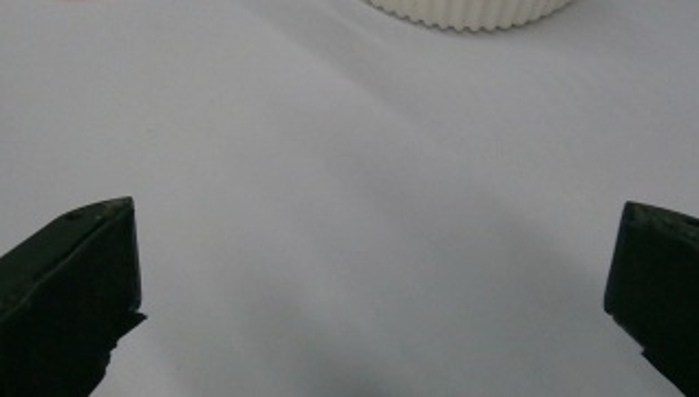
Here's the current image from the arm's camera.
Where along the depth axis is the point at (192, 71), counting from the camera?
22.5 cm

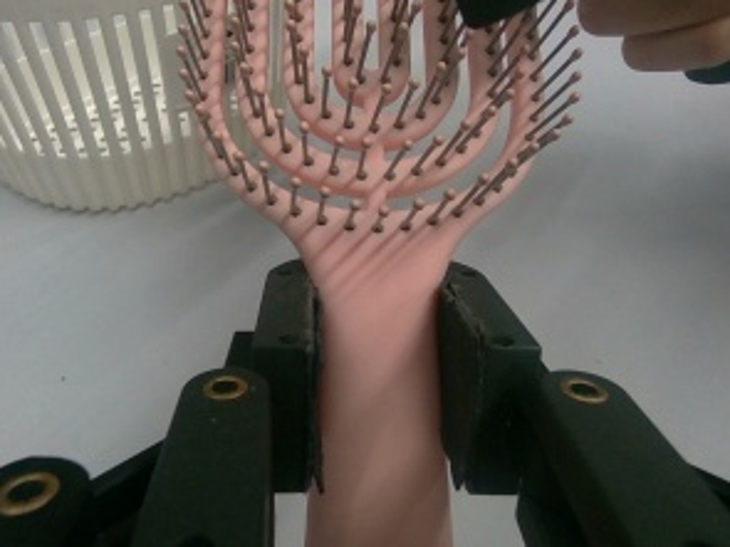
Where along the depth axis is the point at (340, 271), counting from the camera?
8.8 cm

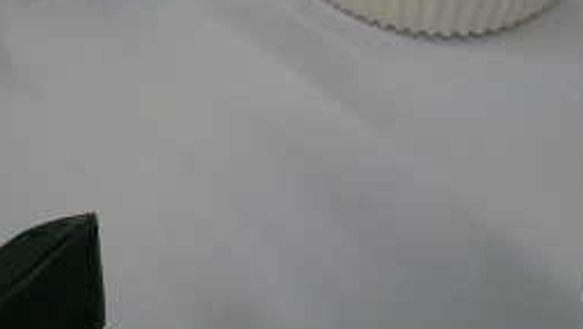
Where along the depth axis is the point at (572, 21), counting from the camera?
22.9 cm

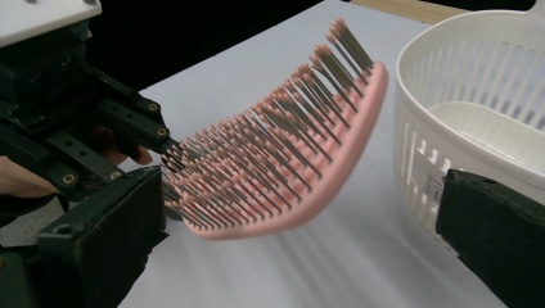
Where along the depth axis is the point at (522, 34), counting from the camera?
17.3 cm

